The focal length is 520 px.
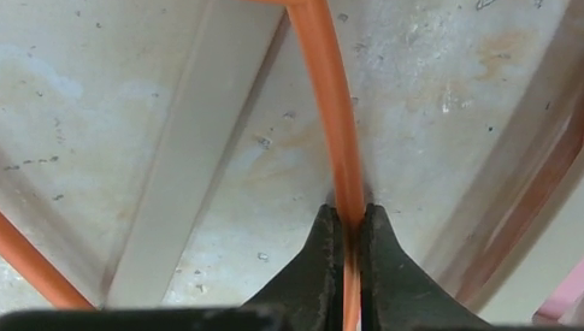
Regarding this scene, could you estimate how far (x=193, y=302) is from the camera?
169 mm

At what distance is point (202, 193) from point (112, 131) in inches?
1.11

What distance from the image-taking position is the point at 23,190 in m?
0.142

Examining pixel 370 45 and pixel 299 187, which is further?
pixel 299 187

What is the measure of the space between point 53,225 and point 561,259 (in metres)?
0.138

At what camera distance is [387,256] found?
100mm

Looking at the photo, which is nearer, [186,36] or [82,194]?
[186,36]

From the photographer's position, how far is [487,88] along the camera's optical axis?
13.1 cm

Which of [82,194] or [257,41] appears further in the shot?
[82,194]

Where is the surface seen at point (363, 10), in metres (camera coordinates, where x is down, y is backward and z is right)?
(-0.036, -0.119, 0.017)

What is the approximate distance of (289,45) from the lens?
0.123 m

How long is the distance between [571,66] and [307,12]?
74 mm

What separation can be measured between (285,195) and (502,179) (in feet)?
0.210

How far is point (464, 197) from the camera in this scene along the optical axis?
0.151m

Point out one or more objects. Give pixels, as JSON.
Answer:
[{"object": "orange hanger", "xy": [316, 41]}, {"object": "beige hanger", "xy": [198, 136]}]

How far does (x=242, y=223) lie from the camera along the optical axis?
0.499 ft

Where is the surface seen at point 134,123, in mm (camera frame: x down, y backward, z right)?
(-10, -133, -38)

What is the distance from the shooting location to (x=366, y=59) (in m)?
0.126
